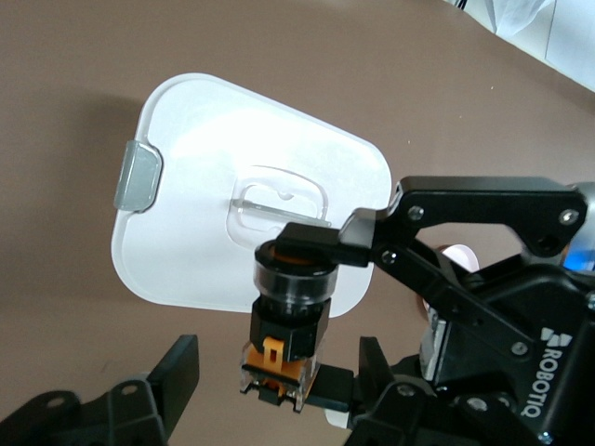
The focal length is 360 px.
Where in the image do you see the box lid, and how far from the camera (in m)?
(201, 204), 0.363 metres
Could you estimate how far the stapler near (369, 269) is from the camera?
Stapler not found
